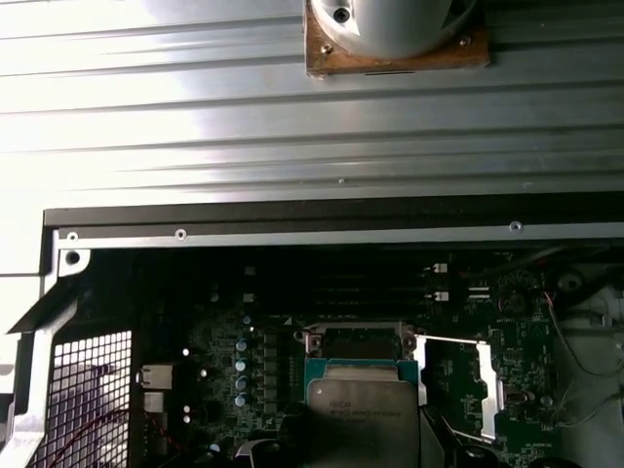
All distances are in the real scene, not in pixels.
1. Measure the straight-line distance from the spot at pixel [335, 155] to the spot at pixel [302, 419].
roughly 25.1 centimeters
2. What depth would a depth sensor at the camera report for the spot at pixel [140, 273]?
roughly 24.3 centimeters
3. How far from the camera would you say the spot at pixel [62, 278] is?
roughly 17.1 centimeters
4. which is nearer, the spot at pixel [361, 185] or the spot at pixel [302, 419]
the spot at pixel [302, 419]
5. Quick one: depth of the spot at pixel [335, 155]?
roughly 34.0 centimeters
